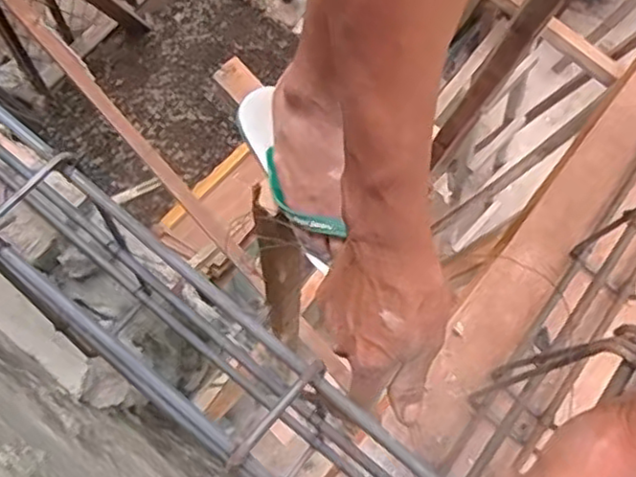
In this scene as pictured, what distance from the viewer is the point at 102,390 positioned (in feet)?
2.088

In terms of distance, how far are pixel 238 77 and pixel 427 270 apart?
456mm

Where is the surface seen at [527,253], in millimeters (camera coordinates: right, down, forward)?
(205, 14, 688)

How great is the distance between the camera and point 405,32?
0.349m

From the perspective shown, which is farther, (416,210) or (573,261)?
(573,261)

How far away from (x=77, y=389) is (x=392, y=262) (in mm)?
352

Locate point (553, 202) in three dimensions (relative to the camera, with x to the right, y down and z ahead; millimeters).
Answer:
(238, -37, 709)

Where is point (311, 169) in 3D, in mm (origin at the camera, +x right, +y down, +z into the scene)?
(-7, -71, 698)

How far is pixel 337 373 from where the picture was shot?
1803 mm

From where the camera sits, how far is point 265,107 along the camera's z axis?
0.750m

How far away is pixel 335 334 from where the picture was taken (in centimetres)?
44.0

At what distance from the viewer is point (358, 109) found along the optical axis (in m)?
0.384

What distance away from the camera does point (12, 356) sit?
0.578m

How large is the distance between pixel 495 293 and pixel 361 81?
36.3 cm

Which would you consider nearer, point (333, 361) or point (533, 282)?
point (533, 282)

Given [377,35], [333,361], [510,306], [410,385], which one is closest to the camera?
[377,35]

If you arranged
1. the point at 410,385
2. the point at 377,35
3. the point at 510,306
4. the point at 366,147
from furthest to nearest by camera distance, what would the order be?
the point at 510,306 > the point at 410,385 > the point at 366,147 > the point at 377,35

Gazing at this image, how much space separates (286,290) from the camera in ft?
3.807

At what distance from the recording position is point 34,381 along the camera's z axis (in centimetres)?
56.5

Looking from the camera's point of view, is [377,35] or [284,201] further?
[284,201]

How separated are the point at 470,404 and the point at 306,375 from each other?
0.297 metres

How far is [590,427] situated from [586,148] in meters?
0.423

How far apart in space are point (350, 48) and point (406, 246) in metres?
0.119
